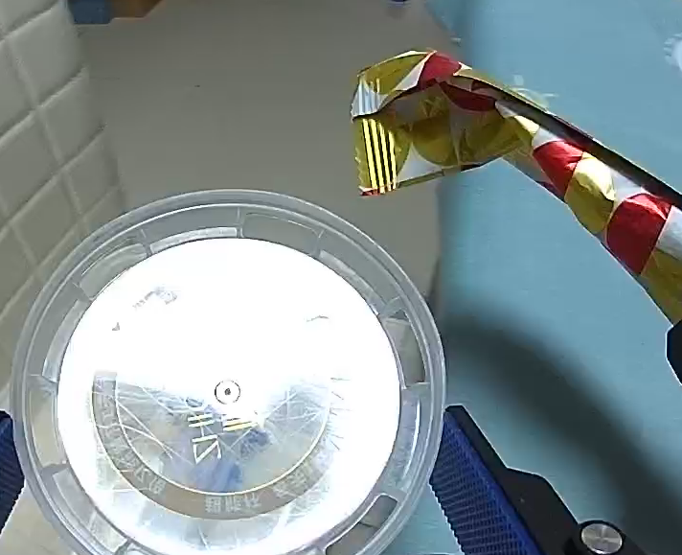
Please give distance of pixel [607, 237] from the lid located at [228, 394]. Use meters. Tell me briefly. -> The real-world distance between pixel [607, 237] and the lid located at [228, 394] is approximately 0.093m.
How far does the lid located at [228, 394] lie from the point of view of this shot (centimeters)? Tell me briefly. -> Relative to the camera, the lid located at [228, 394] sits at a depth of 11.5cm.
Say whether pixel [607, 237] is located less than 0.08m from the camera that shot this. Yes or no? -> No
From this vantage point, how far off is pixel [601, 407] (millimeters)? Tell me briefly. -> Pixel [601, 407] lies at roughly 198mm from the camera.
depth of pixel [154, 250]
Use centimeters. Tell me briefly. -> The depth of pixel [154, 250] is 12.1cm.
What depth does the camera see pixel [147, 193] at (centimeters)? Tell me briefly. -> Looking through the camera, pixel [147, 193] is about 134.2cm away.
